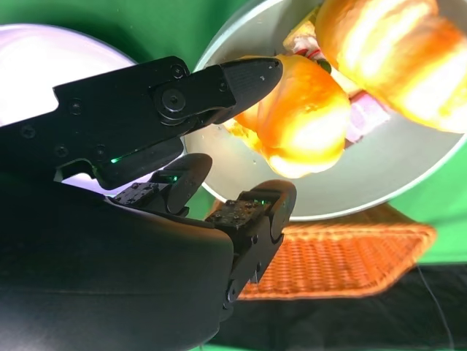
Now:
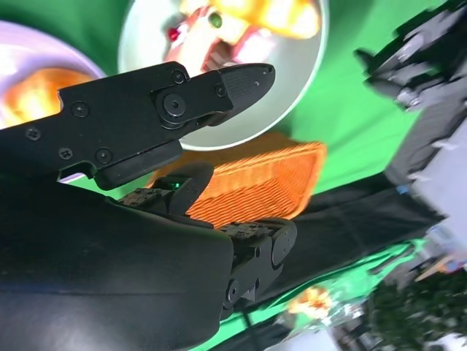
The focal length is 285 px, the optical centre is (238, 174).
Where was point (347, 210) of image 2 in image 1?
[439, 283]
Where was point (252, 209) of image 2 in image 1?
[318, 267]
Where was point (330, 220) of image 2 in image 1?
[413, 287]
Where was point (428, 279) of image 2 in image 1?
out of view
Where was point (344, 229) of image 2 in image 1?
[429, 305]
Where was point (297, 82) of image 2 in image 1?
[424, 154]
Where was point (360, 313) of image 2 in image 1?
out of view
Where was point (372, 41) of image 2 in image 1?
out of view
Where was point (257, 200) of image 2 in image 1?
[327, 259]
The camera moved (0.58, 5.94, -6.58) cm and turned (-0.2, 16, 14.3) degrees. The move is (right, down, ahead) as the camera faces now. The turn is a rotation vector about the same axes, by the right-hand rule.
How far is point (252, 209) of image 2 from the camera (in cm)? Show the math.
In image 1: (318, 267)
Lens distortion: small
With the camera's turn undone = (318, 267) rotated by (0.2, -16, -14.3) degrees = (256, 250)
Disparity in y = 250 - 209 = 41 px
Pixels from centre = 250 - 174 = 76 px
Depth = (focal length * move down - pixels from centre * move ahead) / disparity = (285 * 5.94 - 76 * (-6.58)) / 41 = (1692.9 - (-500.08)) / 41 = 2192.98 / 41 = 53.5 cm
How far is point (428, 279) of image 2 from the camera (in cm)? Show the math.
In image 1: out of view, so can't triangulate
Estimated depth: about 356.9 cm
